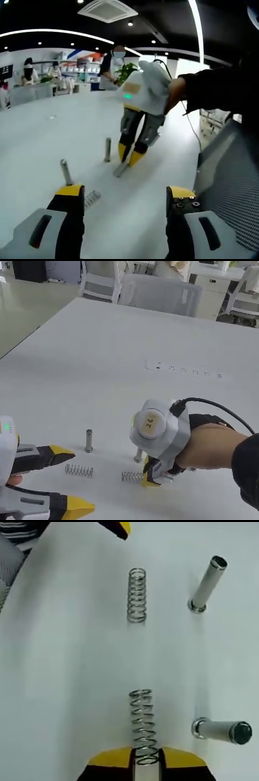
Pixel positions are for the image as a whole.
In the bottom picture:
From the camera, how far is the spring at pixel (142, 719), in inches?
Approx. 5.0 in

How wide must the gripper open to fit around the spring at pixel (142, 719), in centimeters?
Approx. 1.7 cm

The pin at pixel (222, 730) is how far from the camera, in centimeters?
Approx. 8.3 cm

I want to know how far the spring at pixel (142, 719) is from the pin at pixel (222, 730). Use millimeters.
Approx. 60 mm

